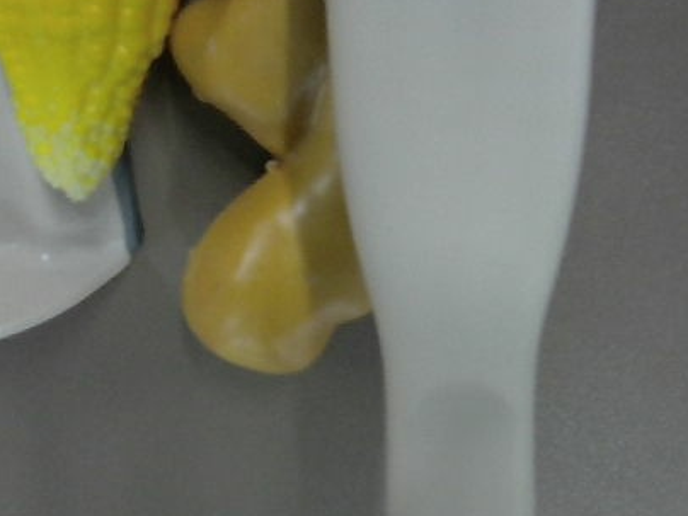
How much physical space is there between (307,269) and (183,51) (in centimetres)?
5.0

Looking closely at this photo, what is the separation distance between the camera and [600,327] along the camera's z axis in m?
0.200

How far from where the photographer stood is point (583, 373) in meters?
0.205

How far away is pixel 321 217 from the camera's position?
0.512 ft

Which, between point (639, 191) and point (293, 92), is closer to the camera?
point (293, 92)

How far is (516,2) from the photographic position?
0.103 m

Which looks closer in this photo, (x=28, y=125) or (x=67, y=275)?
(x=28, y=125)

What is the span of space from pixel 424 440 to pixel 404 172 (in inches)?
1.57

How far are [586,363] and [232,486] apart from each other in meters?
0.105

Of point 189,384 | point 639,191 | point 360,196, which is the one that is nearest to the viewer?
point 360,196

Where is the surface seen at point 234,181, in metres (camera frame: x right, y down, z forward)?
(-0.027, -0.019, 0.193)

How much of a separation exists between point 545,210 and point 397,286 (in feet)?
0.078

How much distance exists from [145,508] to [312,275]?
0.365 feet

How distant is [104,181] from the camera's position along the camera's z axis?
192 mm

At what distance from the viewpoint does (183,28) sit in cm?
15.6

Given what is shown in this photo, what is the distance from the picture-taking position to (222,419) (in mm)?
219

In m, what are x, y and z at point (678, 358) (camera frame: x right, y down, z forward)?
(0.087, 0.026, 0.201)

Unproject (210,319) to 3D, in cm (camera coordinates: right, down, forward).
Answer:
(-2.8, 1.3, 16.7)

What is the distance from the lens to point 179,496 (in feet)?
0.752

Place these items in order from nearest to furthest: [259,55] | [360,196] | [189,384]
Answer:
1. [360,196]
2. [259,55]
3. [189,384]

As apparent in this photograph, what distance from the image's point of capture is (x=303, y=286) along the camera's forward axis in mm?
162

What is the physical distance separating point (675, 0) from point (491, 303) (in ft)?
0.329

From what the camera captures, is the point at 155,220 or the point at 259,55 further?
the point at 155,220
